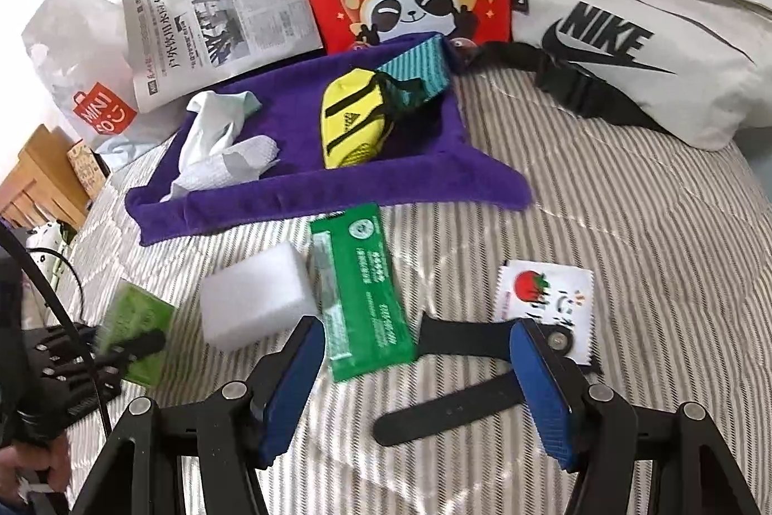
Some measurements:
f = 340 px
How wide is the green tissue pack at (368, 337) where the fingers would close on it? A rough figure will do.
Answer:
5 centimetres
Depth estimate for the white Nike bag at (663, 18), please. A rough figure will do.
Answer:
20 centimetres
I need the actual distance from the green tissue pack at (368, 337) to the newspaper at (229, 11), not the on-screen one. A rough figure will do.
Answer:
41 centimetres
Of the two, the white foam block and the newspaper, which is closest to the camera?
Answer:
the white foam block
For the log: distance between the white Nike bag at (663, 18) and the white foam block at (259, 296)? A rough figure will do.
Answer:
39 centimetres
